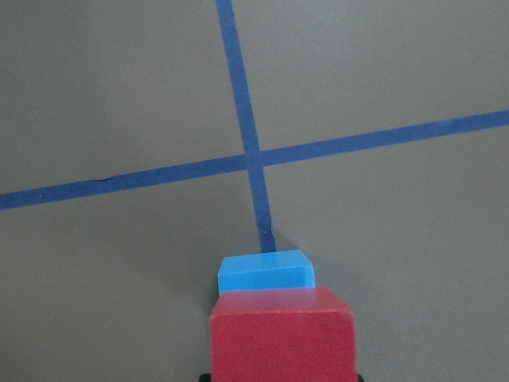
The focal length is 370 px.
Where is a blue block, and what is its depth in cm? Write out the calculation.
Location: (266, 272)
Opposite edges: (218, 276), (313, 268)
Size in pixels = √((313 − 218)² + (276 − 268)²) = 95 px
True size ≈ 4.9 cm
Depth = focal length × true size ÷ size in pixels = 370 × 4.9 ÷ 95 = 19.1 cm
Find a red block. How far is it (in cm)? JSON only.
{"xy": [280, 334], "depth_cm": 12.7}
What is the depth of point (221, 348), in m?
0.127
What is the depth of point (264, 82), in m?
0.237
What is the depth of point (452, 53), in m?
0.240
